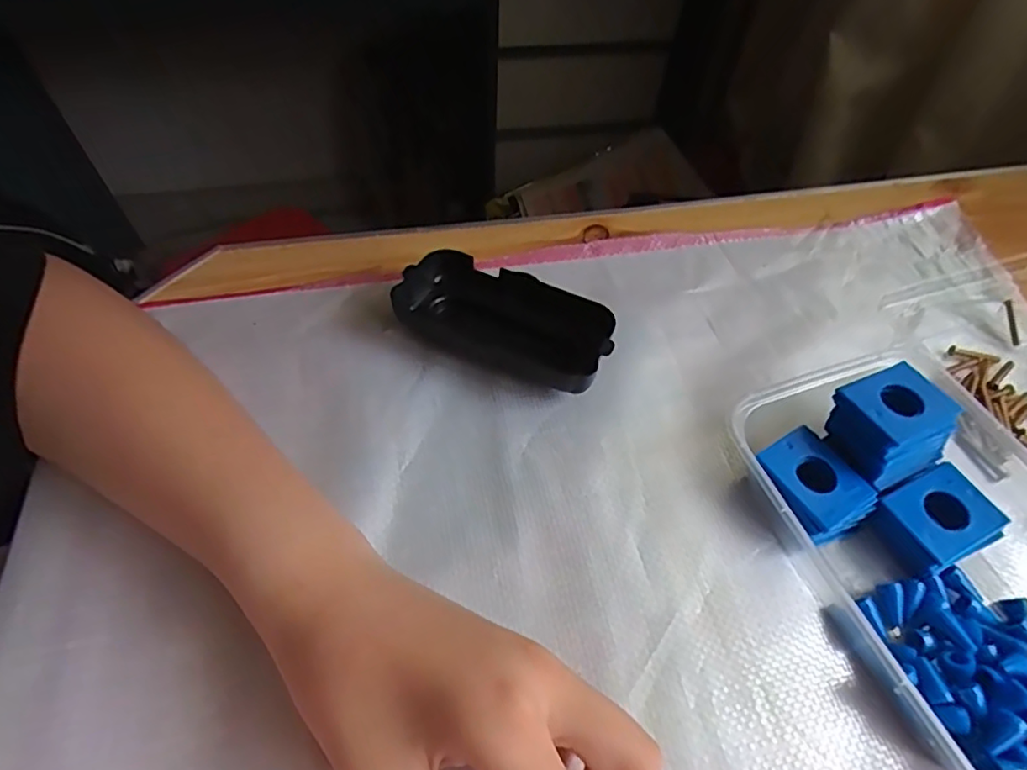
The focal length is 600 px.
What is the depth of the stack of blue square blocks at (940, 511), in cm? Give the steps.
Edges: (889, 549), (982, 493)
Actual span: about 4.7 cm
Span in pixels = sqrt((982 - 889)^2 + (549 - 493)^2) = 109 px
Depth = focal length * actual span / span in pixels = 600 * 4.7 / 109 = 25.9 cm
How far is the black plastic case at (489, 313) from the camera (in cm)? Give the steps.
Edges: (401, 274), (609, 355)
Actual span: about 11.6 cm
Span in pixels = sqrt((609 - 401)^2 + (355 - 274)^2) = 223 px
Depth = focal length * actual span / span in pixels = 600 * 11.6 / 223 = 31.2 cm
